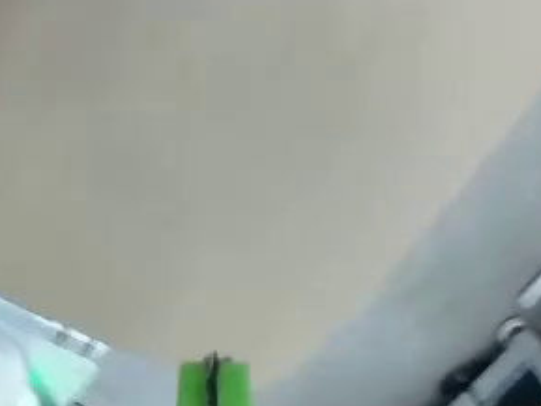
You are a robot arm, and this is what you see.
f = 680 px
> Which is at less depth: pixel column 455, row 255 or pixel column 369, row 0?
A. pixel column 455, row 255
B. pixel column 369, row 0
B. pixel column 369, row 0
> Say whether pixel column 25, row 216 is located less than 30 cm from the camera that shot this.
A. No
B. Yes
A. No
> From the camera, how far is pixel column 47, row 294?
A. 307.0 cm
B. 80.1 cm
C. 156.8 cm
D. 40.9 cm
D. 40.9 cm
> Pixel column 36, row 88 is how far from the camera?
A. 34.8 cm
B. 75.1 cm
A. 34.8 cm
> What depth would a depth sensor at the camera report for pixel column 199, row 333?
A. 17.6 cm
B. 28.3 cm
C. 45.6 cm
C. 45.6 cm
> please estimate depth for pixel column 199, row 315
A. 68.4 cm
B. 29.3 cm
C. 44.8 cm
C. 44.8 cm
> Say how far pixel column 47, row 294 is from pixel column 199, row 315.
A. 3.0 cm
B. 10.3 cm
C. 5.5 cm
B. 10.3 cm
